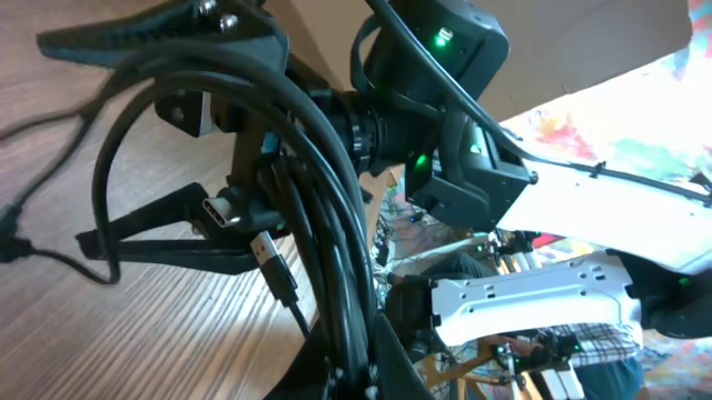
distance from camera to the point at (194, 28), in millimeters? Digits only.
159

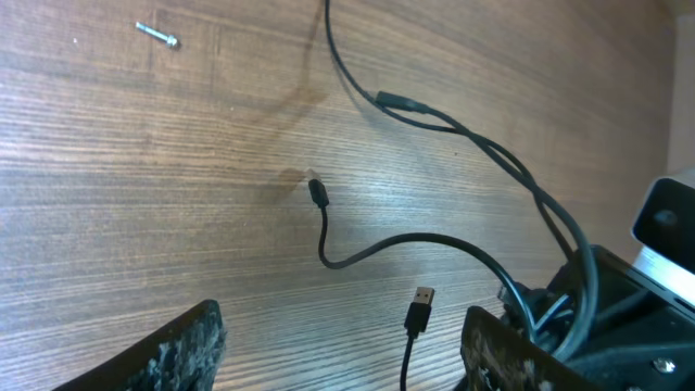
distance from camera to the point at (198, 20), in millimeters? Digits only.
222

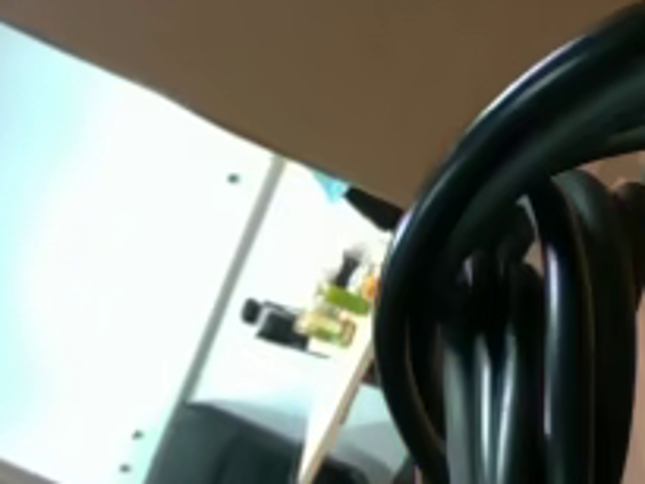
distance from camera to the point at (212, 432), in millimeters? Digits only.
2928

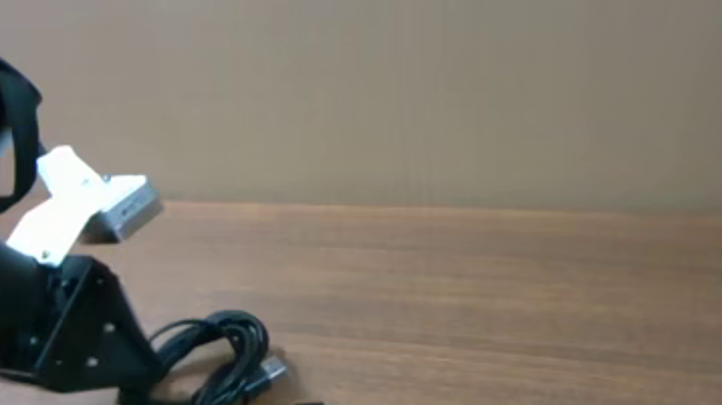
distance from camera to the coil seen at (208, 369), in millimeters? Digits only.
452

